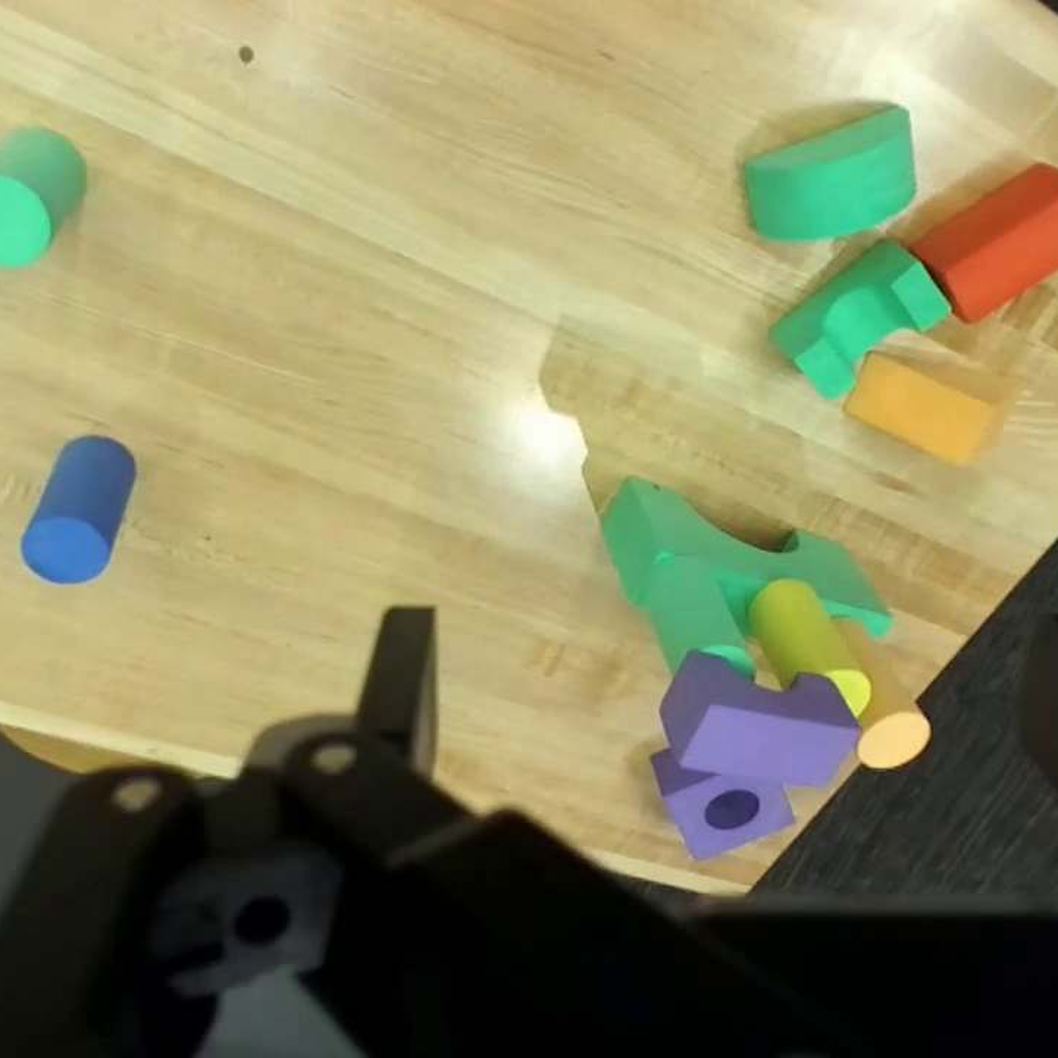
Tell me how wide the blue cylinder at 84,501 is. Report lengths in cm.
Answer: 3.7
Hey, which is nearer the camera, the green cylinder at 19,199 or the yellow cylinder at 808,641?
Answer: green cylinder
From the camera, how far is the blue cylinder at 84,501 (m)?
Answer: 0.499
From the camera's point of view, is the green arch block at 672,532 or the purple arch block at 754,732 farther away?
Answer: green arch block
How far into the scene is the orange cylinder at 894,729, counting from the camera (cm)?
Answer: 53.1
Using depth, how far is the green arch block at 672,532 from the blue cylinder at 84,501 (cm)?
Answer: 28.9
